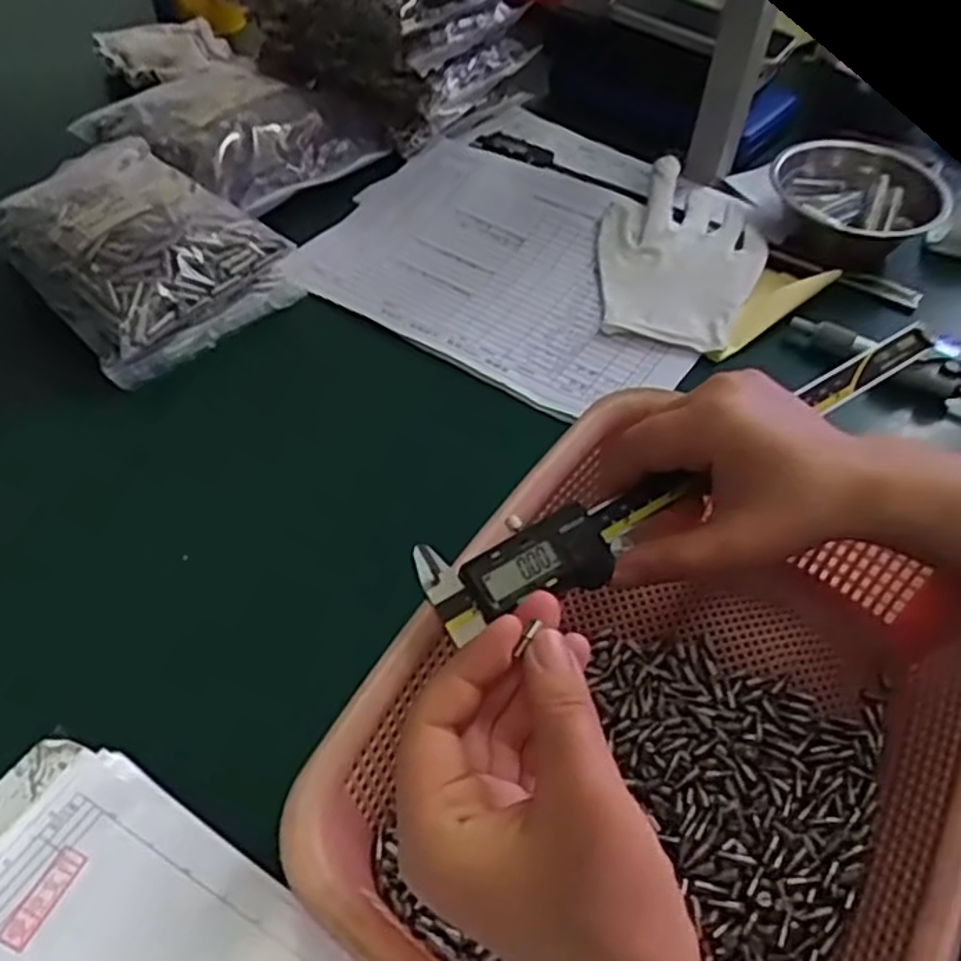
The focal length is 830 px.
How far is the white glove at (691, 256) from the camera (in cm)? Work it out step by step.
Endpoints: (672, 156), (673, 346)
Real span ≈ 13.3 cm
Span in pixels = √((673 − 672)² + (346 − 156)²) = 190 px
Distance from the camera = focal length × real span ÷ span in pixels = 830 × 13.3 ÷ 190 = 58.1 cm
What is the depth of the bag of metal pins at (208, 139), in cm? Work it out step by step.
Endpoints: (69, 127), (386, 151)
Real span ≈ 25.7 cm
Span in pixels = √((386 − 69)² + (151 − 127)²) = 318 px
Distance from the camera = focal length × real span ÷ span in pixels = 830 × 25.7 ÷ 318 = 67.1 cm
